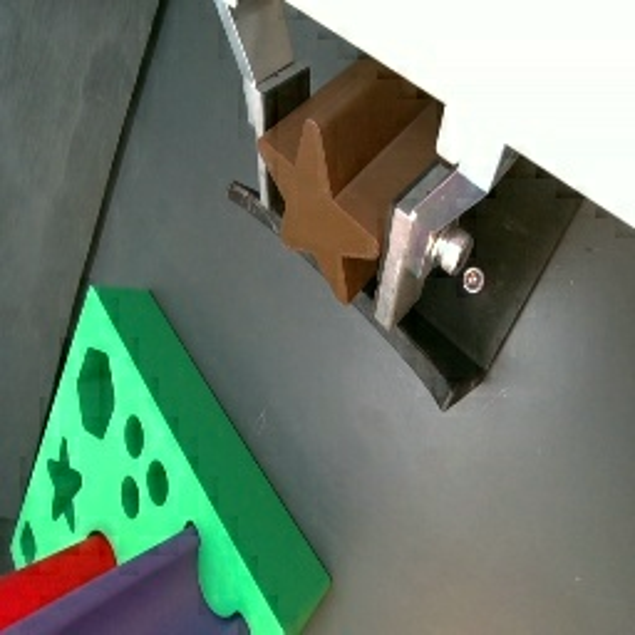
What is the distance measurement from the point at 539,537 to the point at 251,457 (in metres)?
0.171

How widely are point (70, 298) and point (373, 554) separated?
1.114 ft

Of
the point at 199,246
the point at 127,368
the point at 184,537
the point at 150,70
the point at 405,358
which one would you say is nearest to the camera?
the point at 405,358

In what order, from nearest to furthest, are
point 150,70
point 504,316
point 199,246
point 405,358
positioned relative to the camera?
point 405,358
point 504,316
point 199,246
point 150,70

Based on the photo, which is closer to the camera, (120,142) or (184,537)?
(184,537)

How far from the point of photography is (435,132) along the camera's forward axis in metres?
0.131

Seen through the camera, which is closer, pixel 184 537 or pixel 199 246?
pixel 184 537

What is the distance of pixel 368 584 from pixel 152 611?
0.384 ft

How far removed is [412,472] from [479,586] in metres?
0.051

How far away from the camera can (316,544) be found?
0.791 ft

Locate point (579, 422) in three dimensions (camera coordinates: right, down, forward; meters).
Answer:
(0.119, 0.034, 0.170)

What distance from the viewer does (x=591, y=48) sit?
2.22 inches

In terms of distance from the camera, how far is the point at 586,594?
0.551ft

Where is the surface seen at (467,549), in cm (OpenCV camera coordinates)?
(7.9, 8.7, 19.4)

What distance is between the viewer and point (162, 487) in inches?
10.19

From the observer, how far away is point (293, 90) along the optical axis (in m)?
0.141

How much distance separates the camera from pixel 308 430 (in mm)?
245

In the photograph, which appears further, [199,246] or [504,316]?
[199,246]

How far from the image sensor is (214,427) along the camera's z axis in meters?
0.265

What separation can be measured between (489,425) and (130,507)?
0.774 ft

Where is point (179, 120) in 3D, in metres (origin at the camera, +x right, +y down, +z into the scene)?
(-0.106, -0.122, 0.313)

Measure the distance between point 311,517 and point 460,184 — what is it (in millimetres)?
192

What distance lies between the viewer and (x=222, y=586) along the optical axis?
0.707 ft
